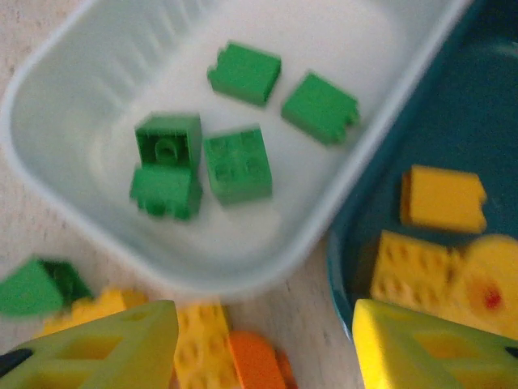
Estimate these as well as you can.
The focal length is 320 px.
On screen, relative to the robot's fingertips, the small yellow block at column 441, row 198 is higher.
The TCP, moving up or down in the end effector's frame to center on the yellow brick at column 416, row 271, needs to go 2.3 cm down.
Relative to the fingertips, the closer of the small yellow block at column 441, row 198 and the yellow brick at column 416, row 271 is the yellow brick.
